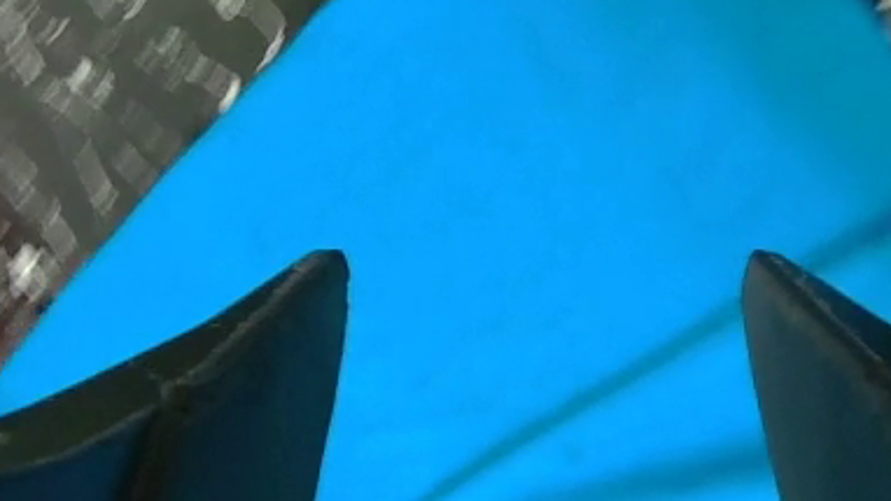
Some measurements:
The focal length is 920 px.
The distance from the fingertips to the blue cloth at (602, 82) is 124 mm.
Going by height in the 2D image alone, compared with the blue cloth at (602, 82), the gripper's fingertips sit lower.
